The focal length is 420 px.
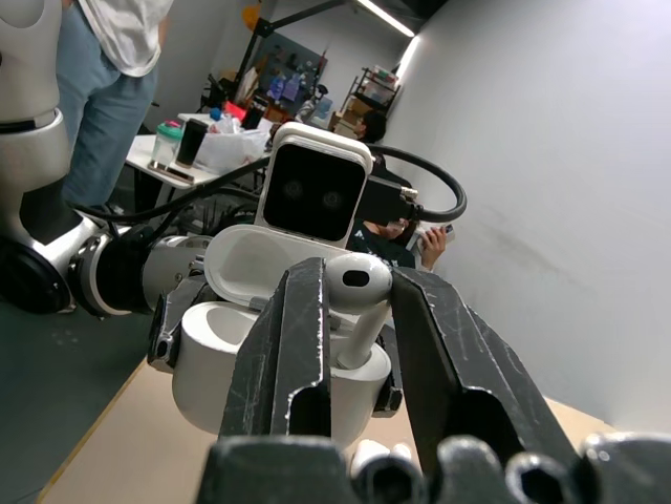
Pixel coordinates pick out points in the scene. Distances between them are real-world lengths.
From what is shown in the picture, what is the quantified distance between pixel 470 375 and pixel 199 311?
0.085 m

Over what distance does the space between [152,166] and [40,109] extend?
131.2cm

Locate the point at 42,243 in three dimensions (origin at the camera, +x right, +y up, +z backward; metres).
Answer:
(-0.191, 0.005, -0.272)

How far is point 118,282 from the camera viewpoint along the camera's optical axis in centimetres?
27.7

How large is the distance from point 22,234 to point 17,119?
74 mm

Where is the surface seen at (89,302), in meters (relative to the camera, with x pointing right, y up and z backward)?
(-0.168, -0.036, -0.287)

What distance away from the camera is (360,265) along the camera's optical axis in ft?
0.320

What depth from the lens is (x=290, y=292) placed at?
0.079 metres

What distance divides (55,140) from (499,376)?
283 millimetres

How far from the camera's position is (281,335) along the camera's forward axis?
67mm

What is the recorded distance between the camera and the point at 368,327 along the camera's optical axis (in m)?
0.109

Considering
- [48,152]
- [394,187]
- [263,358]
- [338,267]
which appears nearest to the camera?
[263,358]

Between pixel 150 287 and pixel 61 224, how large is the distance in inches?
3.19

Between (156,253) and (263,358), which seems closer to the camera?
(263,358)

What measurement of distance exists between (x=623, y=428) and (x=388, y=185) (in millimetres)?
803

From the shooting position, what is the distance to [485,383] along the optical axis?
0.200 ft

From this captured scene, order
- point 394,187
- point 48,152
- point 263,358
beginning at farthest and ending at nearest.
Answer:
point 48,152, point 394,187, point 263,358

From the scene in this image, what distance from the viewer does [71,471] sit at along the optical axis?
260mm

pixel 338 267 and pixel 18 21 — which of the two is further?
pixel 18 21

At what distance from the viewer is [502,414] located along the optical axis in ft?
0.192

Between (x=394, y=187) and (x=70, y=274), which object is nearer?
(x=394, y=187)

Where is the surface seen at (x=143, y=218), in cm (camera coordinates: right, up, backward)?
(-13.2, 2.3, -29.0)

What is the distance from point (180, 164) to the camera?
152.4 cm
